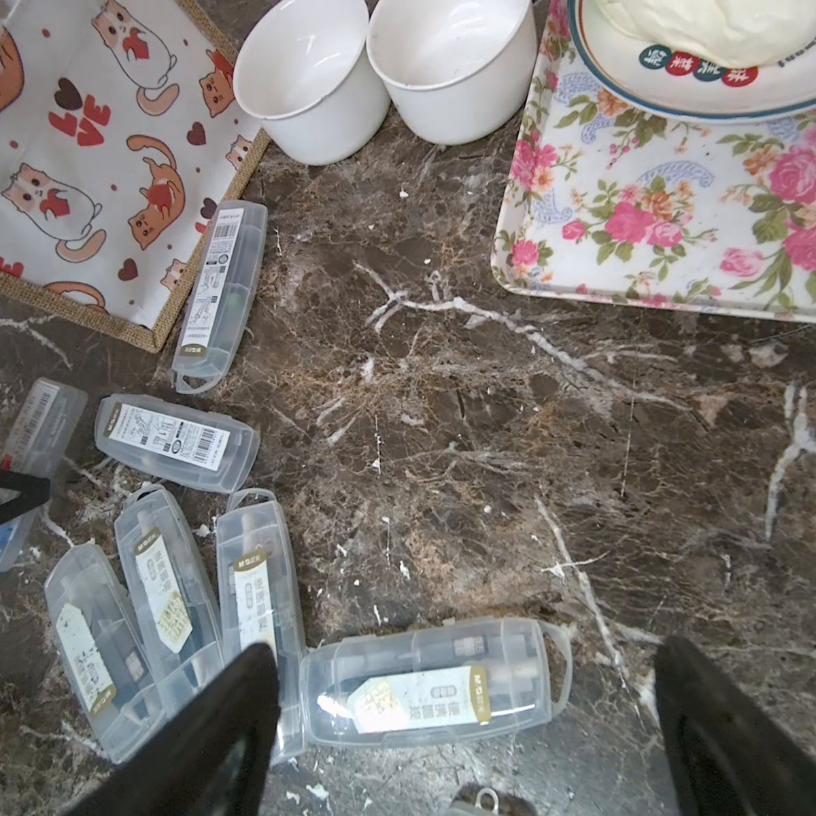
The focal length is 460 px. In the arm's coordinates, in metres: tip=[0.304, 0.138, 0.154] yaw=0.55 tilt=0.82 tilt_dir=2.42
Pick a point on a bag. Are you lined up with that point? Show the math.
Bag: at (98, 140)
Where the gripper would land, going straight down: (553, 606)
Gap right in the image ≈ -0.258 m
Gap up in the image ≈ 0.249 m
Image right, in the arm's axes = (cos(yaw), sin(yaw)) = (cos(0.55), sin(0.55)) = (0.853, 0.523)
Image up, in the arm's axes = (-sin(yaw), cos(yaw)) = (-0.523, 0.853)
Move = gap right × image right + gap up × image up = -0.258 × (0.853, 0.523) + 0.249 × (-0.523, 0.853) = (-0.350, 0.077) m
New position = tip + move = (0.304, 0.138) + (-0.350, 0.077) = (-0.046, 0.215) m
Distance to move = √((-0.350)² + 0.077²) = 0.358 m
Lined up (within 0.02 m)? 0.358 ≥ 0.02, so no
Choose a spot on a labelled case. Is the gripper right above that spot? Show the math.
Labelled case: at (166, 579)
Where the gripper would land, going straight down: (553, 606)
Gap right in the image ≈ -0.233 m
Gap up in the image ≈ 0.007 m
Image right, in the arm's axes = (cos(yaw), sin(yaw)) = (cos(0.55), sin(0.55)) = (0.853, 0.523)
Image up, in the arm's axes = (-sin(yaw), cos(yaw)) = (-0.523, 0.853)
Move = gap right × image right + gap up × image up = -0.233 × (0.853, 0.523) + 0.007 × (-0.523, 0.853) = (-0.202, -0.116) m
New position = tip + move = (0.304, 0.138) + (-0.202, -0.116) = (0.102, 0.022) m
Distance to move = √((-0.202)² + (-0.116)²) = 0.233 m
Lined up (within 0.02 m)? 0.233 ≥ 0.02, so no
